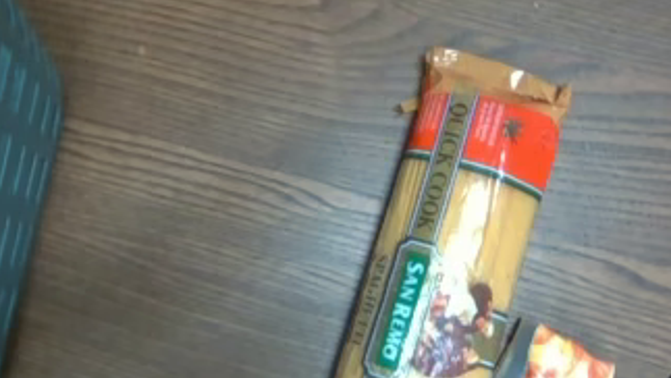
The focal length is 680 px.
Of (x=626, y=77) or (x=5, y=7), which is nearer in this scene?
(x=5, y=7)

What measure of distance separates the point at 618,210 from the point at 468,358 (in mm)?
141

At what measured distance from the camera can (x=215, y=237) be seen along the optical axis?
16.21 inches

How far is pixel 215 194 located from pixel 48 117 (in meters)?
0.108

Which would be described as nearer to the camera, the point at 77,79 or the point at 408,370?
the point at 408,370

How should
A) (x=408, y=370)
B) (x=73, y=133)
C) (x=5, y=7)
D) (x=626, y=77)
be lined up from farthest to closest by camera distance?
(x=626, y=77) > (x=73, y=133) > (x=408, y=370) > (x=5, y=7)

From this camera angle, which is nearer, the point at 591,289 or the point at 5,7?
the point at 5,7

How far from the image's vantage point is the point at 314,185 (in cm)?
42.1

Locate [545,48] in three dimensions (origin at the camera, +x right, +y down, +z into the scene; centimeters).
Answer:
(13.5, -9.1, 44.6)

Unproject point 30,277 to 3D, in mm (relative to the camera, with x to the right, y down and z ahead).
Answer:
(-187, 54, 400)

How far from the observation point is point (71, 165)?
41.1 centimetres

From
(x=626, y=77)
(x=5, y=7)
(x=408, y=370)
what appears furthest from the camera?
(x=626, y=77)

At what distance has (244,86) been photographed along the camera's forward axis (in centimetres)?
42.6

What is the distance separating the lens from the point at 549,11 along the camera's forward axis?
1.476 ft

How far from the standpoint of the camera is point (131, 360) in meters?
0.398

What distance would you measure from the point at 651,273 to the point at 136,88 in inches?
13.44

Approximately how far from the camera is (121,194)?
0.411 m

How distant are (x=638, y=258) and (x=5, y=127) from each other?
37.1cm

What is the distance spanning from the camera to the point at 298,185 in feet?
1.378

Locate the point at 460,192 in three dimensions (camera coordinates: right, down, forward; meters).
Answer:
(0.070, 0.002, 0.392)

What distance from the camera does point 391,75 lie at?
1.427ft

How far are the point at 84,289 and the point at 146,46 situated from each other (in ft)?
0.518
